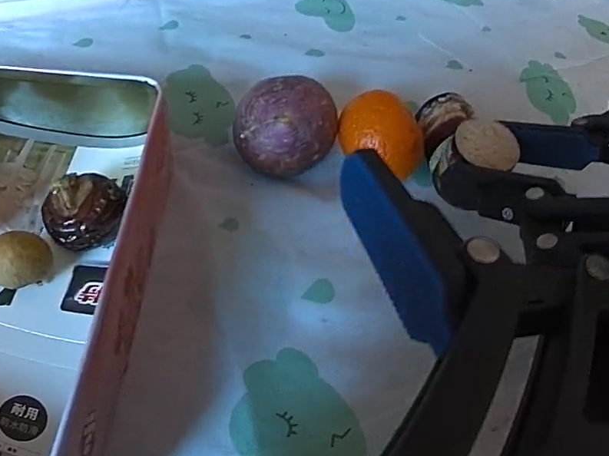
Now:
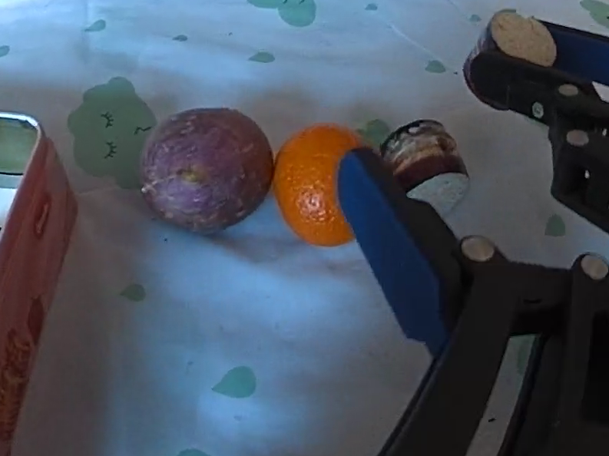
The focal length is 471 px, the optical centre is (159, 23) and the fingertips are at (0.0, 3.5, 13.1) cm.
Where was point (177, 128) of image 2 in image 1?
[269, 87]
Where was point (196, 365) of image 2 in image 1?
[284, 281]
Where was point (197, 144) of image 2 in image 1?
[287, 97]
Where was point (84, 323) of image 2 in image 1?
[188, 251]
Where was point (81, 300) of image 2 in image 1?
[184, 233]
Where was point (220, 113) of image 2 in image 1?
[300, 78]
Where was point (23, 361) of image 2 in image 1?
[142, 282]
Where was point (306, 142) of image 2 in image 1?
[366, 100]
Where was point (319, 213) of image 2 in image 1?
[378, 149]
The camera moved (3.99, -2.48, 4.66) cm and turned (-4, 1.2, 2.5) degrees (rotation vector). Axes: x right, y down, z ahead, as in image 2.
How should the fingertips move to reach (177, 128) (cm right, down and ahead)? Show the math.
Match in image 1: (269, 87)
Lens distortion: small
Corrected for the turn = (269, 87) rotated by (4, -1.2, -2.5) degrees = (260, 49)
Shift in x = 260 − 177 = 83 px
Pixels from centre = 260 − 159 = 101 px
Depth = (focal length × move right − pixels from centre × move ahead) ÷ shift = (471 × 3.99 − 101 × 4.66) ÷ 83 = (1879.29 − 470.66) ÷ 83 = 1408.63 ÷ 83 = 17.0 cm
Right of the camera = (x − centre x) × depth ÷ focal length = (177 − 159) × 17.0 ÷ 471 = 0.6 cm
Down from the camera = (y − centre y) × depth ÷ focal length = (128 − 23) × 17.0 ÷ 471 = 3.8 cm
Offset = (right, down, depth) − fingertips = (0.6, 3.8, 17.0) − (0.0, 3.5, 13.1) = (0.6, 0.3, 3.9) cm
Would the fingertips close on that exact spot? no
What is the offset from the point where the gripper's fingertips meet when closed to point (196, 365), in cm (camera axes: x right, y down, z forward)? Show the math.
Match in image 1: (284, 281)
Lens distortion: too large to triangulate
Depth by eye ≈ 12.7 cm
Right of the camera ≈ 1.2 cm
Down from the camera ≈ 11.5 cm
Offset = (right, down, depth) − fingertips = (1.2, 11.5, 12.7) − (0.0, 3.5, 13.1) = (1.2, 8.0, -0.4) cm
Would the fingertips close on that exact spot? no
